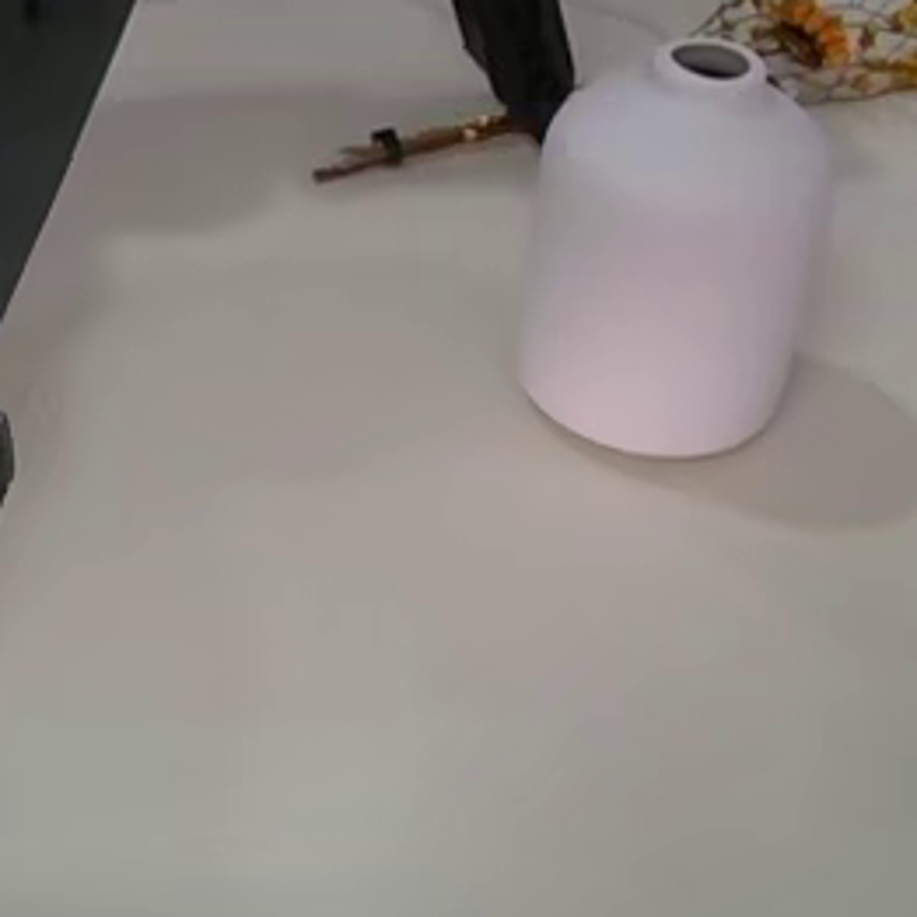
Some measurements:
- Estimate the actual length of the tall vase.
- Maybe 0.100 metres.
- Hey, how wide's the tall vase?
- 0.066 metres
- Find the depth of the tall vase.
- Its depth is about 0.310 metres.
